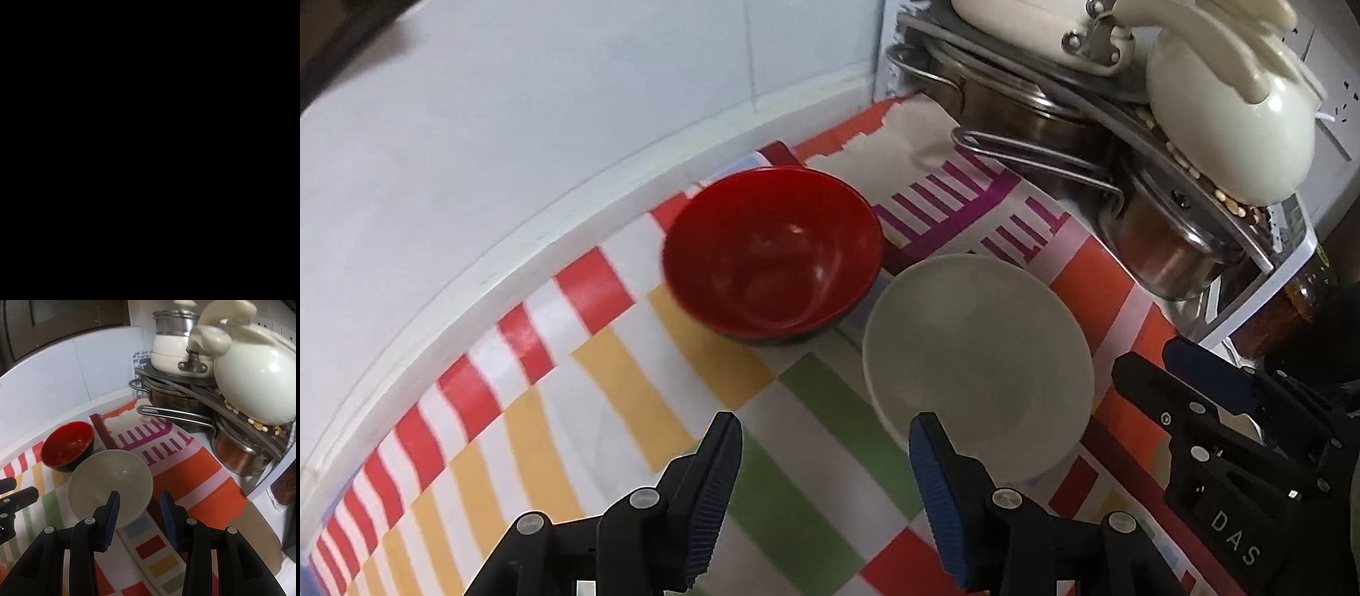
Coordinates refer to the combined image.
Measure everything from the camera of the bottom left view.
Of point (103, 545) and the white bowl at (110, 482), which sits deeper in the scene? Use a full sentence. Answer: Comparing how far point (103, 545) and the white bowl at (110, 482) are from the camera, the farther is the white bowl at (110, 482).
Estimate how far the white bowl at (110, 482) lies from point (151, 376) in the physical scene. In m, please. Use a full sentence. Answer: The estimated distance from the white bowl at (110, 482) to point (151, 376) is 0.232 m.
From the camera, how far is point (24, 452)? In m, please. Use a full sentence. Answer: Judging by eye, point (24, 452) is 0.283 m from the camera.
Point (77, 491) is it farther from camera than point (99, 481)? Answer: no
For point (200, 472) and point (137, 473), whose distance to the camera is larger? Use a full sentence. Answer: Comparing point (137, 473) and point (200, 472), the more distant object is point (200, 472).
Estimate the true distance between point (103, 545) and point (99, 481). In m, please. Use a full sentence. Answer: The estimated distance from point (99, 481) to point (103, 545) is 0.178 m.
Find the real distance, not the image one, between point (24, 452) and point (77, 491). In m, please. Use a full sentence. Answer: Measured in 3D, the distance from point (24, 452) to point (77, 491) is 0.264 m.
